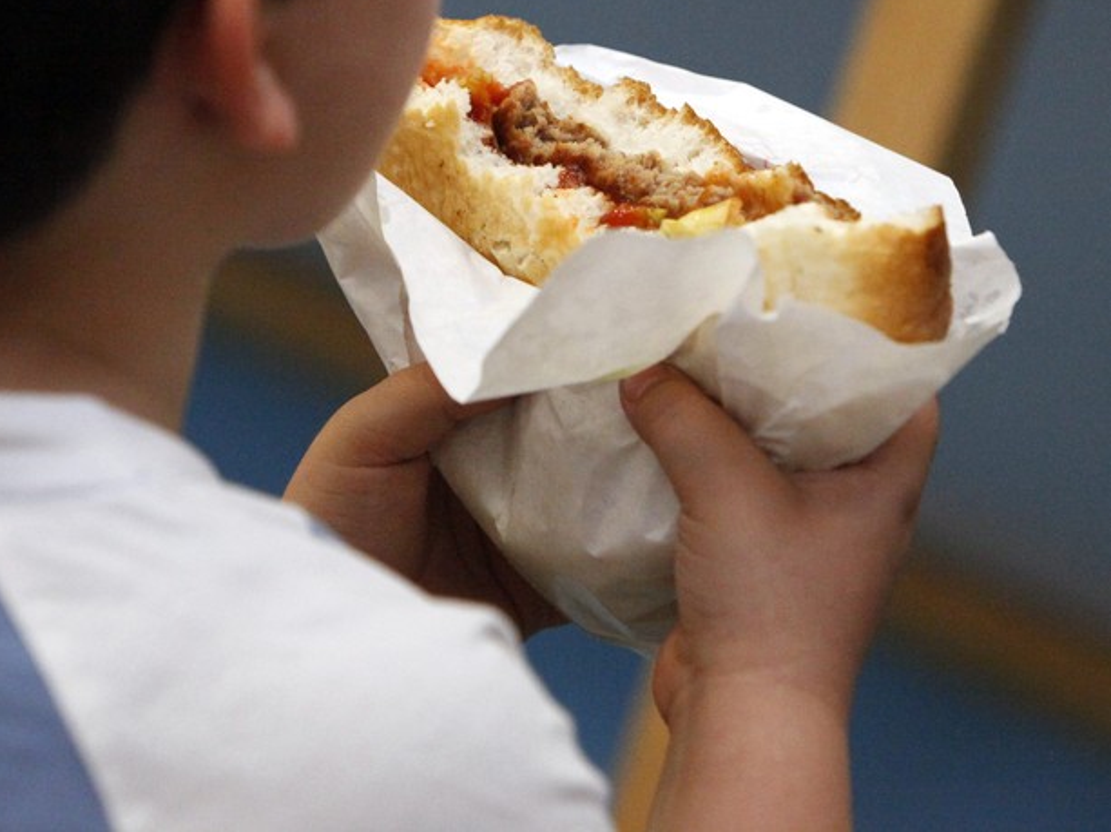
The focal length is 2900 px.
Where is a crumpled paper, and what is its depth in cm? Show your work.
Position in the image: (637, 323)
Edges: (392, 367), (1001, 252)
Span in pixels = √((1001 − 392)² + (367 − 252)²) = 620 px
Actual span ≈ 12.7 cm
Distance = focal length × actual span ÷ span in pixels = 2900 × 12.7 ÷ 620 = 59.4 cm
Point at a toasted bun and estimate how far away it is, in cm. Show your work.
Position in the image: (620, 191)
Edges: (408, 104), (946, 289)
Span in pixels = √((946 − 408)² + (289 − 104)²) = 569 px
Actual span ≈ 12.4 cm
Distance = focal length × actual span ÷ span in pixels = 2900 × 12.4 ÷ 569 = 63.2 cm
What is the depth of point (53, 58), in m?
0.445
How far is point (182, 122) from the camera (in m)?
0.474
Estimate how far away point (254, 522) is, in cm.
46.3
